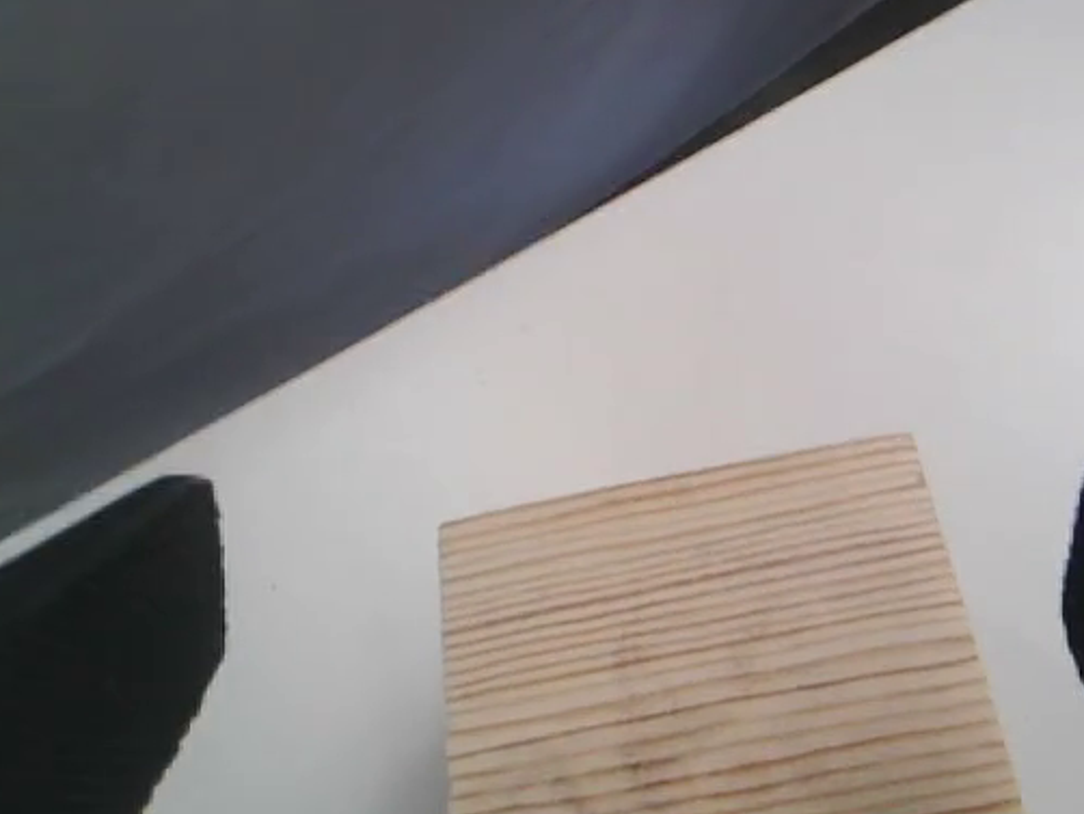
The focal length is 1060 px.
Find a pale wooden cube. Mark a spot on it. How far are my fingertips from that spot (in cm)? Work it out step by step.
Where the fingertips would meet: at (652, 589), depth ≈ 12.0 cm
Pale wooden cube: at (715, 668), depth ≈ 15.9 cm
Forward = object depth − fingertip depth = 15.9 − 12.0 = 3.9 cm
Right of the fingertips ≈ 1.0 cm
Down from the fingertips ≈ 2.2 cm
Total distance = √(forward² + right² + down²) = √(3.9² + 1.0² + 2.2²) = 4.6 cm
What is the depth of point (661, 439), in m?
0.27
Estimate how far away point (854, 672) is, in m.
0.15
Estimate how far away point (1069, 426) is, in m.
0.25
